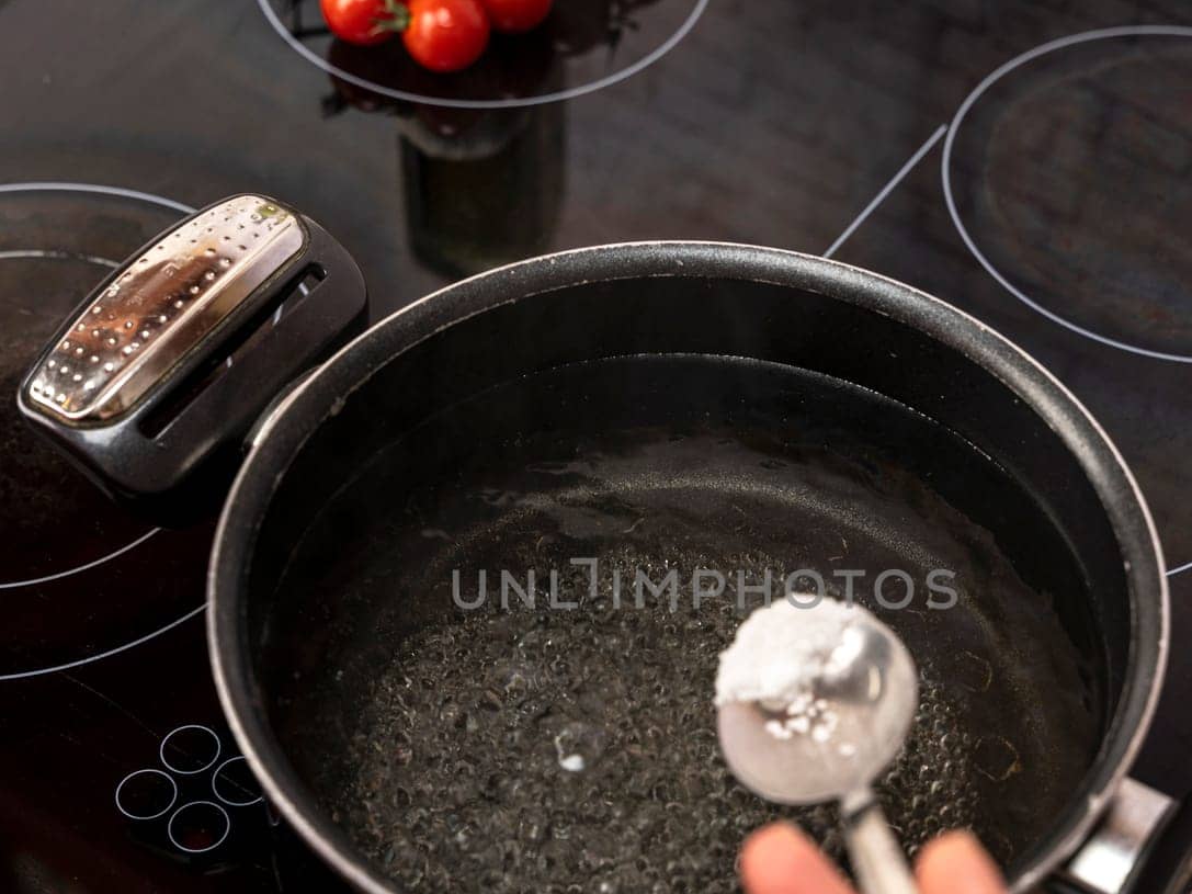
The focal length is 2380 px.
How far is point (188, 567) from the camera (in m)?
0.650
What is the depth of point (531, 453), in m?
0.643
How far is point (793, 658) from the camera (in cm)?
51.6
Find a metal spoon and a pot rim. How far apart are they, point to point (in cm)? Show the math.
Metal spoon: pixel (838, 747), depth ≈ 51.4 cm
Pot rim: pixel (662, 262), depth ≈ 60.0 cm
Gap in the image plane ≈ 12.3 cm
Depth gap = 60.0 - 51.4 = 8.6 cm
Straight-line distance = √(gap in the image plane² + depth gap²) = √(12.3² + 8.6²) = 15.0 cm
